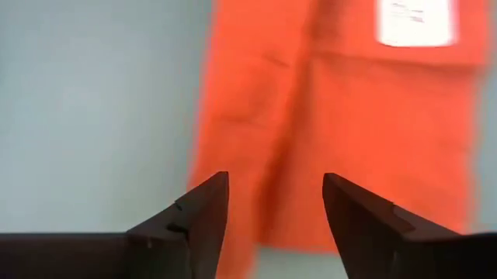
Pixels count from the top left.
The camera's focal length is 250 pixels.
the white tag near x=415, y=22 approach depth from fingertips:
7.8 centimetres
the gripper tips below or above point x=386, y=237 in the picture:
above
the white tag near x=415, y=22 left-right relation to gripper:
right
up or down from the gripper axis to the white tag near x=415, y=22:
up
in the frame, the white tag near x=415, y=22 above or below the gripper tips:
above
